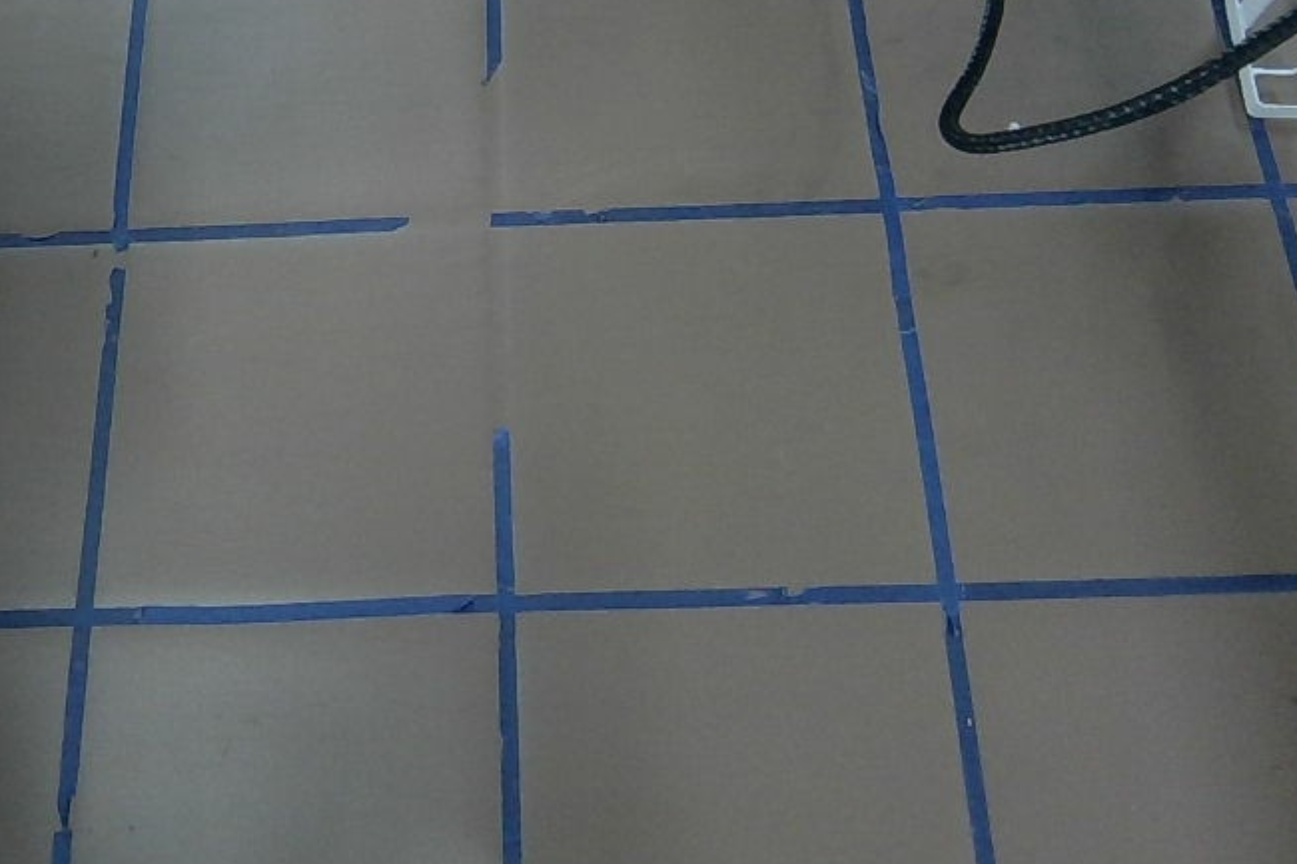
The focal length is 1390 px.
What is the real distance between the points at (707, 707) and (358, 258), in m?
0.337
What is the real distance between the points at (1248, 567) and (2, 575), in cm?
70.1
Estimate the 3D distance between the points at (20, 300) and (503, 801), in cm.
42.1
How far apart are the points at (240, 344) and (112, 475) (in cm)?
10.9
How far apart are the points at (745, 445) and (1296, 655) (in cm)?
30.9
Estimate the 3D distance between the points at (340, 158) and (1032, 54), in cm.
45.6
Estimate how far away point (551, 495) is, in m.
0.807
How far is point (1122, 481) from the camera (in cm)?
79.7
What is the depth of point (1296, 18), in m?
0.915
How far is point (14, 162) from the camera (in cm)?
92.2
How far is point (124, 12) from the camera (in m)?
0.964
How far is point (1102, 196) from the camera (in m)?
0.868
